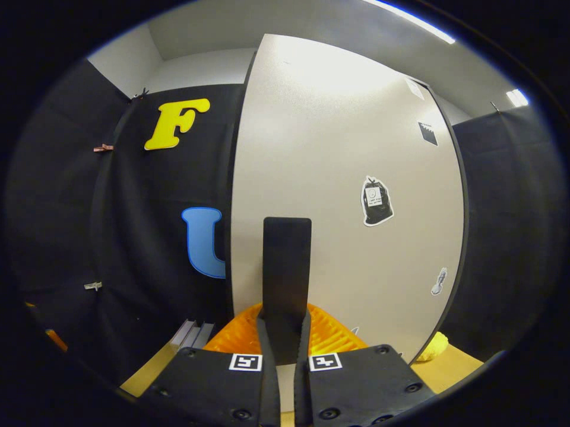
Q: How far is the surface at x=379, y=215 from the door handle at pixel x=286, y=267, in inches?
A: ~4.8 in.
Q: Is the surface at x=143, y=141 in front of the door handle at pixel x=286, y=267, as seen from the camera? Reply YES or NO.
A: NO.
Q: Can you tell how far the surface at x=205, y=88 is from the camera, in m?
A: ~0.659 m.
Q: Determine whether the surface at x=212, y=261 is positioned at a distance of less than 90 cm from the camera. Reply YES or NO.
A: YES.
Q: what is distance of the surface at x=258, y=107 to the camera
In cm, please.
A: ~18.2 cm.
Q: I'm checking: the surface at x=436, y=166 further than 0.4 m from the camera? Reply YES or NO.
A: NO.
